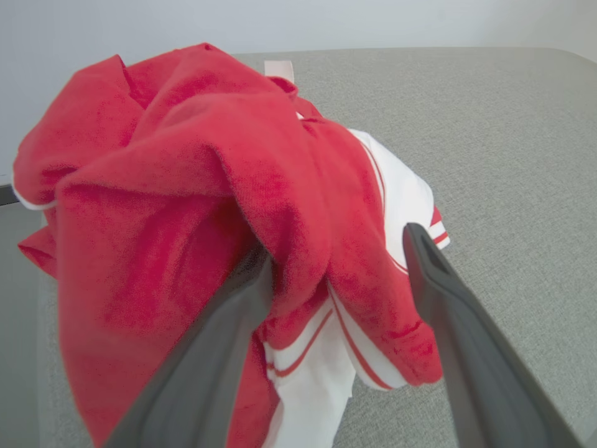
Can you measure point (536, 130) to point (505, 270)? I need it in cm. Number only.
22.5
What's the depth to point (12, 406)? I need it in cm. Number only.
45.9
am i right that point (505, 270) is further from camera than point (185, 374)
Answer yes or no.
yes
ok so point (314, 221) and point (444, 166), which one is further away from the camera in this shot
point (444, 166)
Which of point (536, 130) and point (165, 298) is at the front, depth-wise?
point (165, 298)
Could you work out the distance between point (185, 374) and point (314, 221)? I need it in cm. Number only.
4.8
